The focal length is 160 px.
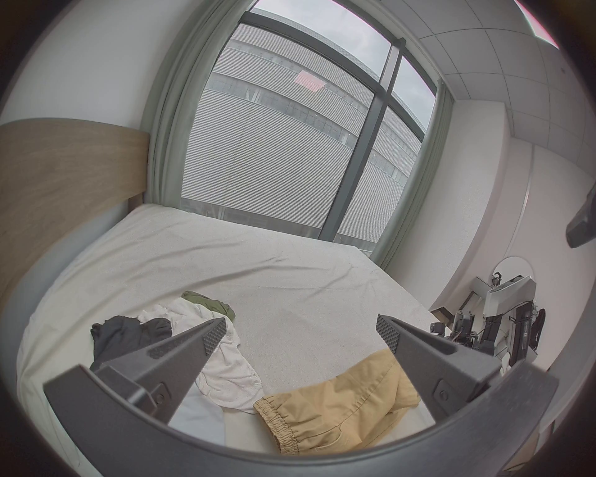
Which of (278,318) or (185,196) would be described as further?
(185,196)

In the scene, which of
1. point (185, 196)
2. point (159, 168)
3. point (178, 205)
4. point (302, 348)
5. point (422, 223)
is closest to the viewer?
point (302, 348)

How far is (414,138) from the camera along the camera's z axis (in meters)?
1.513

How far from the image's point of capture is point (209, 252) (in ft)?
2.284

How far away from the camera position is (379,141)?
1358 millimetres

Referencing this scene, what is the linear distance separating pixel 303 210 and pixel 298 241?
0.392 meters

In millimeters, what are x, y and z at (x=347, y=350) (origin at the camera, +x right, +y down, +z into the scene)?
(169, 387, 469)

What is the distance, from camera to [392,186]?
5.369ft

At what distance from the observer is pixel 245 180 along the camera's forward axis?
47.47 inches

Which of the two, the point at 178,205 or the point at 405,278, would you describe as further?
the point at 405,278

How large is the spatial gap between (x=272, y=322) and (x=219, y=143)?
1.226 metres

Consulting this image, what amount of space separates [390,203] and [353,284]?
4.335 ft

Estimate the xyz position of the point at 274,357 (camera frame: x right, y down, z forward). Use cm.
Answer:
(-6.5, 33.2, 38.0)

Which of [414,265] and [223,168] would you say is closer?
[223,168]

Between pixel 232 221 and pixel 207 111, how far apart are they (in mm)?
895

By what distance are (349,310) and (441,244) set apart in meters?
1.672

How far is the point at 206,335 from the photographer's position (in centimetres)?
6.8

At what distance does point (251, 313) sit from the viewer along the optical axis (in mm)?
494

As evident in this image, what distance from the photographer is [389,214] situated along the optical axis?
1.788m

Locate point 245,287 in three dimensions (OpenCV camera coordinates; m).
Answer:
(-0.204, 0.191, 0.594)

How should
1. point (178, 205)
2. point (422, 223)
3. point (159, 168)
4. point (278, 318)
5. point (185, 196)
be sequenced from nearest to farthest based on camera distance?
1. point (278, 318)
2. point (159, 168)
3. point (178, 205)
4. point (185, 196)
5. point (422, 223)

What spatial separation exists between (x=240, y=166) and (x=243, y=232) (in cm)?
53.3

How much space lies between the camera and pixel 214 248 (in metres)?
0.743
